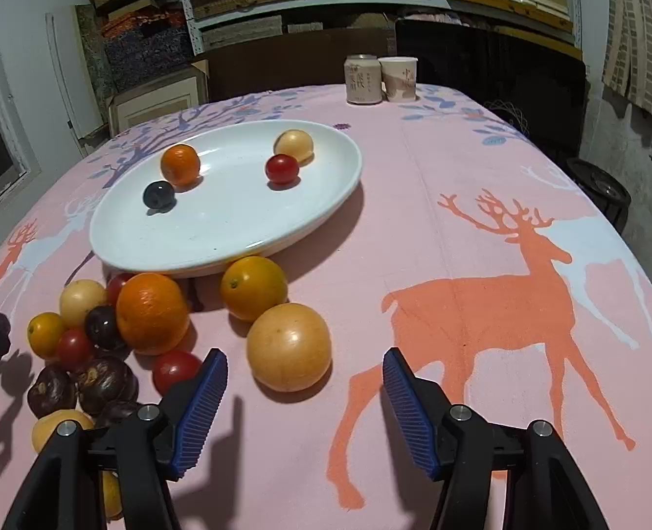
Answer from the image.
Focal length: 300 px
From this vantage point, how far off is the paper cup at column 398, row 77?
44.4 centimetres
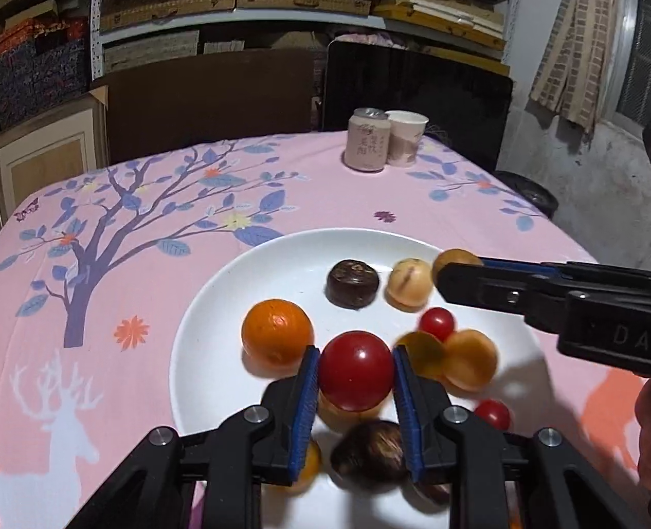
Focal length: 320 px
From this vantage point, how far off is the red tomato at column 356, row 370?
10.2 centimetres
